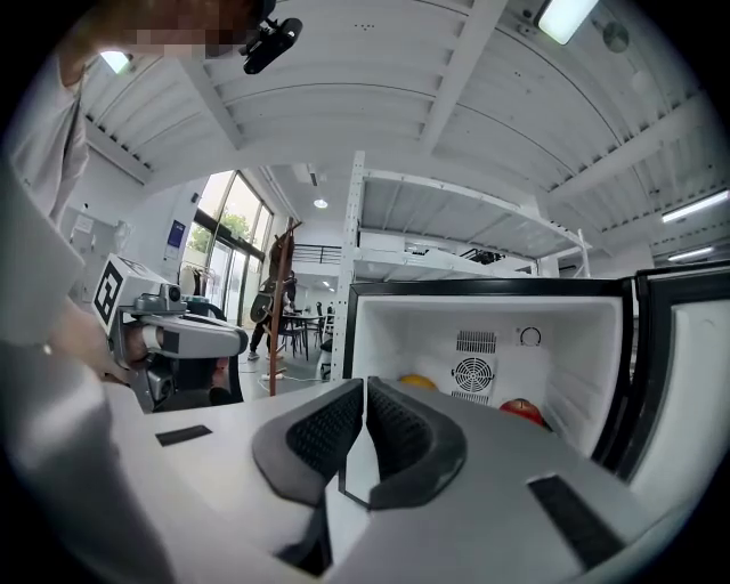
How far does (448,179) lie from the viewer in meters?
1.467

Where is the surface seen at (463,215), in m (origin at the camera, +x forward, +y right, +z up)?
(0.948, 0.614, 0.478)

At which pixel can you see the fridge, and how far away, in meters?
(412, 330), 0.433 meters

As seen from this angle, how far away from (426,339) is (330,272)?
610.5 cm

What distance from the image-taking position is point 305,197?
5.145 meters

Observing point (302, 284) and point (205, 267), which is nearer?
point (205, 267)

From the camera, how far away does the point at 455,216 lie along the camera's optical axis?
3.224ft

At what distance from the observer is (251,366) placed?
90.83 inches

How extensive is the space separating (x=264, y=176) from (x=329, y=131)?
12.997ft

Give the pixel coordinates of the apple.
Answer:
(519, 410)

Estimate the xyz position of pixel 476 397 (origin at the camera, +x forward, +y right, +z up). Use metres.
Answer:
(0.313, 0.248, -0.241)

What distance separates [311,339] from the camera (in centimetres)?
431.7

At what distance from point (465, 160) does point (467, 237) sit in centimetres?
96.2

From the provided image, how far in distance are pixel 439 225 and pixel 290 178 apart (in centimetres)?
493.8

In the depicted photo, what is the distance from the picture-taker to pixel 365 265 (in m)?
0.752

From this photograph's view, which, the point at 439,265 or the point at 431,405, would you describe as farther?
the point at 439,265

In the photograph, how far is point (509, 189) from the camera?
141.3 centimetres

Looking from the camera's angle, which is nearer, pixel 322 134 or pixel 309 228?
pixel 322 134

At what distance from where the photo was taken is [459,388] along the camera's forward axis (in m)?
0.339
